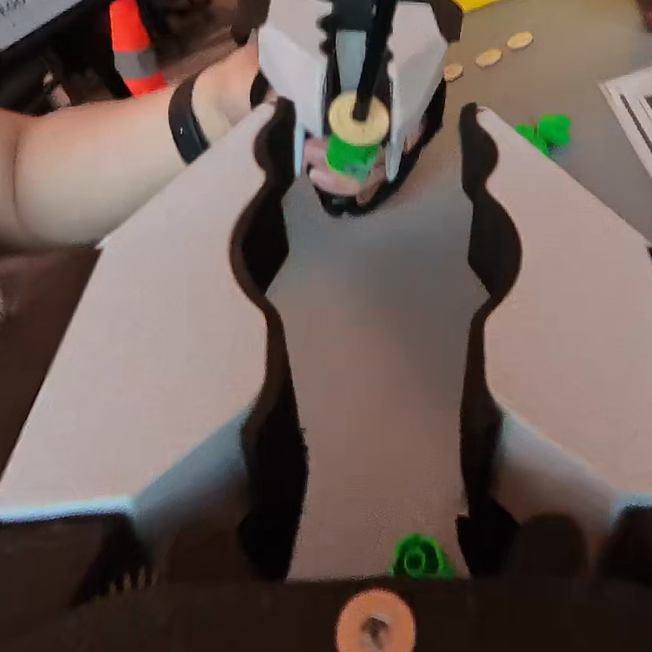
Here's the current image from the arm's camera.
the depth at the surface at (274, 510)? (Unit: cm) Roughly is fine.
Around 27 centimeters
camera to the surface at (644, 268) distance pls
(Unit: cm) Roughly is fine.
Around 9 centimeters
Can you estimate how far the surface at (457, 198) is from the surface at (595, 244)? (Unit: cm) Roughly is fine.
Around 26 centimeters
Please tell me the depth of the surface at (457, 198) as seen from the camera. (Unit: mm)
Around 343 millimeters
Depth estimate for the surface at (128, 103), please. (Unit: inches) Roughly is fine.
Around 17 inches
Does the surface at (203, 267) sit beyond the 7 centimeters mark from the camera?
Yes
